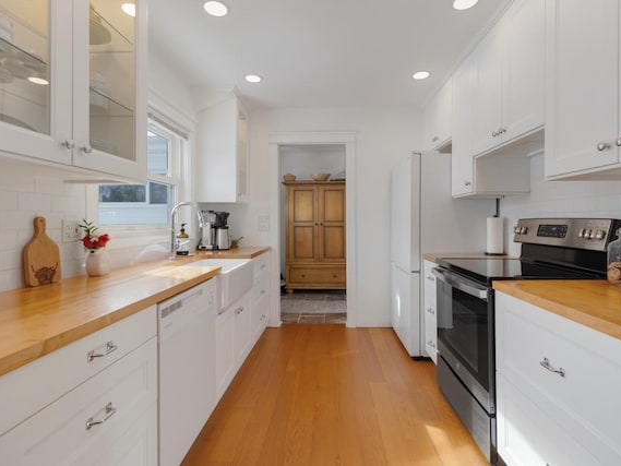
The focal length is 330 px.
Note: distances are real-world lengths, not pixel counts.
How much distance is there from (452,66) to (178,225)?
8.65 feet

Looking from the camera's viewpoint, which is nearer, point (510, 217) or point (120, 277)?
point (120, 277)

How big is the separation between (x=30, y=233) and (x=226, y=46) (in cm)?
172

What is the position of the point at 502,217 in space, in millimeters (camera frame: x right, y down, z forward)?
(1507, -120, 2575)

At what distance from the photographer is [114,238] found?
2010 mm

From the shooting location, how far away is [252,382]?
234 cm

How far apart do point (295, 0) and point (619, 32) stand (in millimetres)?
1481

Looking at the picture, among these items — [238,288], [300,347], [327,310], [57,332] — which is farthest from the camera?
[327,310]

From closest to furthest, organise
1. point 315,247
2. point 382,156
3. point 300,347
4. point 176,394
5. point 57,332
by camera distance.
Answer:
point 57,332 → point 176,394 → point 300,347 → point 382,156 → point 315,247

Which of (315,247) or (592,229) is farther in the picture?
(315,247)

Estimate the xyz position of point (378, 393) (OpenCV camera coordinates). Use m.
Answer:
(0.45, 1.07, 2.19)

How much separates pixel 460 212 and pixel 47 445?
8.99 feet

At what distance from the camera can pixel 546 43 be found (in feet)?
4.91

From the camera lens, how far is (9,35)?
3.30ft

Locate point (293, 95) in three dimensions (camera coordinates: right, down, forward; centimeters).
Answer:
(-17, -134, 322)

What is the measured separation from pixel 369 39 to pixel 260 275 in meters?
2.15

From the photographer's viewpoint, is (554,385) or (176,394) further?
(176,394)

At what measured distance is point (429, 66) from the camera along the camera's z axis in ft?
8.53

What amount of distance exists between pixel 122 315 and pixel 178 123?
225 cm

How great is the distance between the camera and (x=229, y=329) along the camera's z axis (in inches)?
86.1

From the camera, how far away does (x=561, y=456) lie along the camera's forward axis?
3.50 feet

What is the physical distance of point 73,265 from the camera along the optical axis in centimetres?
165

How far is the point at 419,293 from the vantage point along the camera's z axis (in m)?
2.73
